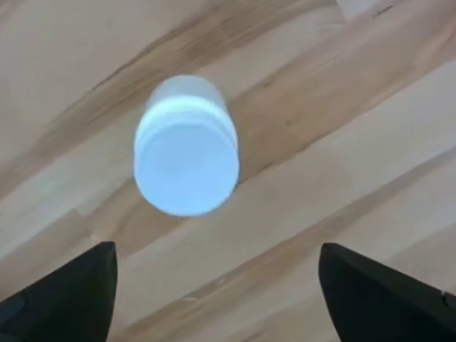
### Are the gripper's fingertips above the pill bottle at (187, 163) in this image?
No.

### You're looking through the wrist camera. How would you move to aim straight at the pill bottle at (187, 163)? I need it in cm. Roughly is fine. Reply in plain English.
Pointing the fingers straight at the pill bottle at (187, 163) calls for a shift of 1cm to the left and 2cm up.

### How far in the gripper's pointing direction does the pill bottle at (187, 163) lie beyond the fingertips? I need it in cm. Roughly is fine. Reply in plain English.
The approach-axis offset between the TCP and the pill bottle at (187, 163) is 3cm.

